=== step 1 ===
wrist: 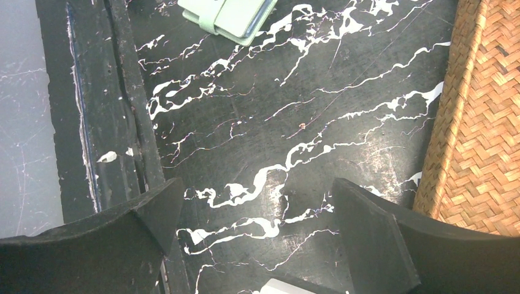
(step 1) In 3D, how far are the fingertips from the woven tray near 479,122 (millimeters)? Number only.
190

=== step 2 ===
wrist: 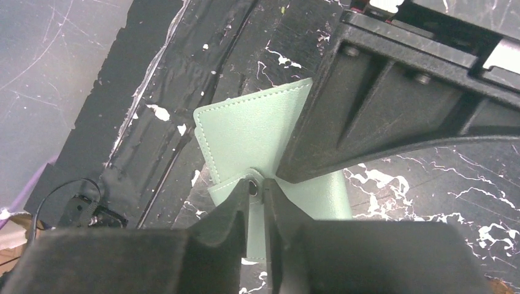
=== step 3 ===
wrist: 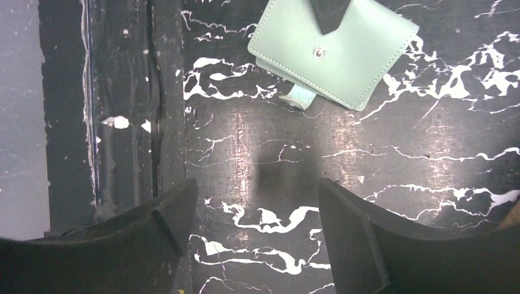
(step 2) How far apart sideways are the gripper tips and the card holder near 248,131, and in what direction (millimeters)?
4 to the left

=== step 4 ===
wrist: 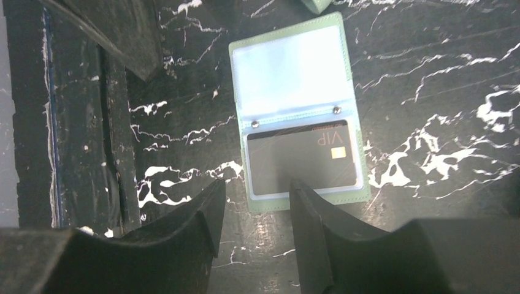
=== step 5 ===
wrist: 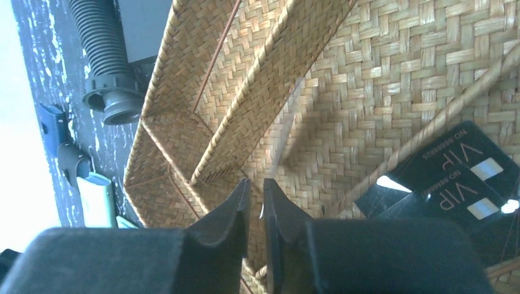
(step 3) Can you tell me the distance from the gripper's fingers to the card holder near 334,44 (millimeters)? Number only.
126

